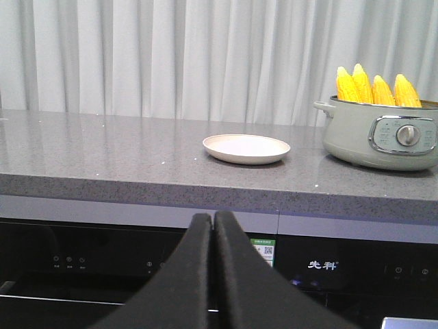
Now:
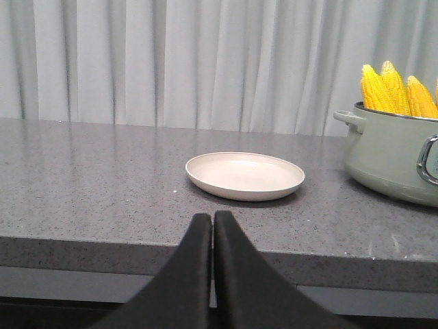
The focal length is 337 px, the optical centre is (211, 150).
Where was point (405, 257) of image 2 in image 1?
[350, 193]
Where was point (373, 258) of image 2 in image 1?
[327, 193]
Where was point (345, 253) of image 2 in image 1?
[309, 191]
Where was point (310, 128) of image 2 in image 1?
[304, 120]
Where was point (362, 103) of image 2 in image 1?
[336, 96]
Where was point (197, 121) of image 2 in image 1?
[209, 115]
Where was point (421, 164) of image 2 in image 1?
[371, 137]
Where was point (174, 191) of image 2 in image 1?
[195, 159]
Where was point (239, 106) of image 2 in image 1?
[244, 102]
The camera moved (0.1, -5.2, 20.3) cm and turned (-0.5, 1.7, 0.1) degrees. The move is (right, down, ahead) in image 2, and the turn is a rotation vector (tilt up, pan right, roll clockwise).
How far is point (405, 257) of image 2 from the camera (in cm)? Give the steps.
In image 1: (350, 193)
Lens distortion: small
With the camera's turn undone = (350, 193) rotated by (0.5, -1.7, -0.1) degrees = (338, 189)
Disparity in y = 189 − 257 = -68 px
Pixels from centre = 189 − 150 = 39 px
Depth = (focal length × move down − pixels from centre × move ahead) / disparity = (337 × (-5.2) − 39 × 20.3) / (-68) = (-1752.4 − 791.7) / (-68) = -2544.1 / (-68) = 37.4 cm
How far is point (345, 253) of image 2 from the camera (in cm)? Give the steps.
In image 1: (309, 191)
Lens distortion: small
With the camera's turn undone = (309, 191) rotated by (0.5, -1.7, -0.1) degrees = (298, 188)
Disparity in y = 188 − 253 = -65 px
Pixels from centre = 188 − 150 = 38 px
Depth = (focal length × move down − pixels from centre × move ahead) / disparity = (337 × (-5.2) − 38 × 20.3) / (-65) = (-1752.4 − 771.4) / (-65) = -2523.8 / (-65) = 38.8 cm
